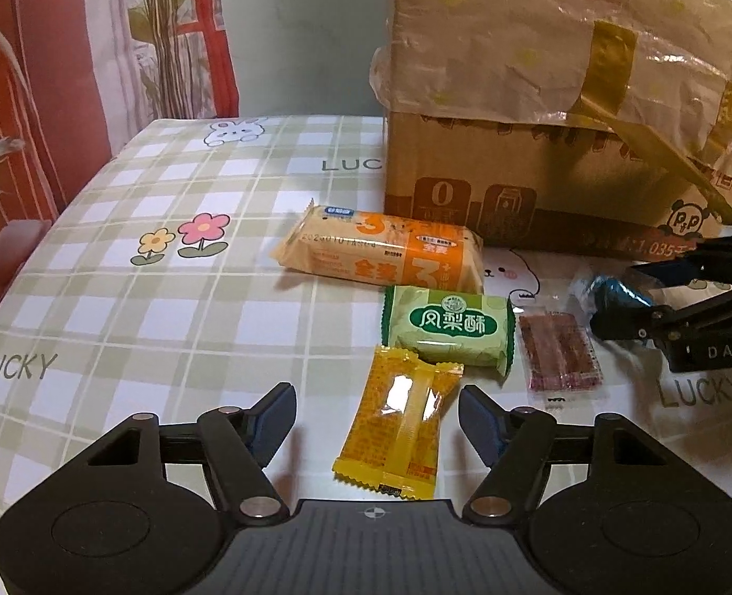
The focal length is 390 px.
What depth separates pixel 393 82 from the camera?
0.597 ft

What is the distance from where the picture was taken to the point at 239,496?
0.204 feet

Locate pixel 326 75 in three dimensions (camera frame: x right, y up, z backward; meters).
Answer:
(-0.133, 0.725, -1.133)

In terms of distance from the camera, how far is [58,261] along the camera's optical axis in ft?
0.813

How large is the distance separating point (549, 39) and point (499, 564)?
21.2cm

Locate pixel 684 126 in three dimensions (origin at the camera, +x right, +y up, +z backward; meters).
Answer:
(0.197, 0.107, -0.166)

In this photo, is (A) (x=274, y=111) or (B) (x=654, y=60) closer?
(B) (x=654, y=60)

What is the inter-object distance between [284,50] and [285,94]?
14.7 cm

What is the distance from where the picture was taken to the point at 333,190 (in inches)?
11.99

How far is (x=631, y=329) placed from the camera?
17.6cm

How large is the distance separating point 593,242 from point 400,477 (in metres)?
0.211

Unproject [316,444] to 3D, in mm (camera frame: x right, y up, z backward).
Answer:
(-22, -65, -166)

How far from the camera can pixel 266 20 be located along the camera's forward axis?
873 millimetres

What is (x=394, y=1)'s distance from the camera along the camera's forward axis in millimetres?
151

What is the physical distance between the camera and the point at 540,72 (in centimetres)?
16.4

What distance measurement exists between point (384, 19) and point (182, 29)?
930 millimetres

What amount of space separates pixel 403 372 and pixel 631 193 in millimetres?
193

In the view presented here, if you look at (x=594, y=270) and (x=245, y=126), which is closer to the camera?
(x=594, y=270)

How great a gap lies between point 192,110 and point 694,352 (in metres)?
0.712

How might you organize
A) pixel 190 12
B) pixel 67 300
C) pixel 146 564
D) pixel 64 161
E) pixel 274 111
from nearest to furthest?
pixel 146 564 → pixel 67 300 → pixel 64 161 → pixel 190 12 → pixel 274 111

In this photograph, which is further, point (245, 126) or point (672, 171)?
point (245, 126)

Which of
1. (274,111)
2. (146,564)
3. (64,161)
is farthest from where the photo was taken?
(274,111)

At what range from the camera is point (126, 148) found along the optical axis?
0.388 metres
